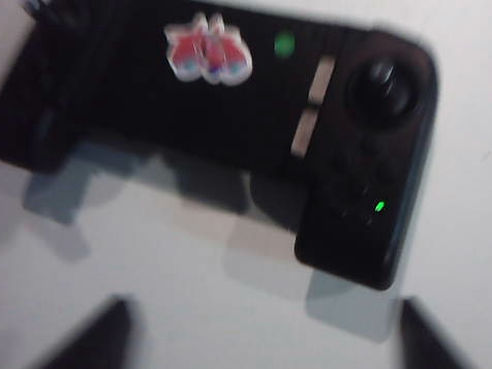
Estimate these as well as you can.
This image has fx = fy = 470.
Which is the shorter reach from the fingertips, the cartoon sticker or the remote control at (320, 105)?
the remote control
